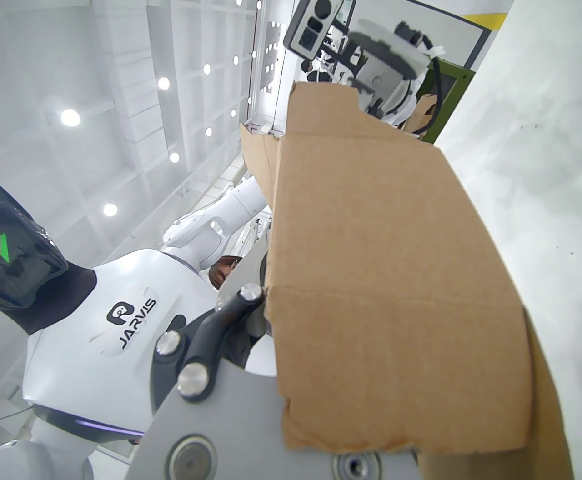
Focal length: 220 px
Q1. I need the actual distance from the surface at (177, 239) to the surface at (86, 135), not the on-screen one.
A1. 452.8 centimetres

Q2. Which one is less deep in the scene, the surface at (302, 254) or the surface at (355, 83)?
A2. the surface at (302, 254)

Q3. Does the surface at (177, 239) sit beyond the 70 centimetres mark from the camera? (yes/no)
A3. no

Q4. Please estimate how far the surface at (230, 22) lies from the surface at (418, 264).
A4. 695.9 centimetres

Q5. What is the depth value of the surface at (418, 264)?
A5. 6.1 centimetres

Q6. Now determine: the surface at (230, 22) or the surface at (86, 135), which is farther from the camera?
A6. the surface at (230, 22)

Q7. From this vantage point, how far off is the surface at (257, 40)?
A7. 572.6 centimetres

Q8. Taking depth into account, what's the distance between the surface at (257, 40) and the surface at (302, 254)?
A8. 767.5 centimetres

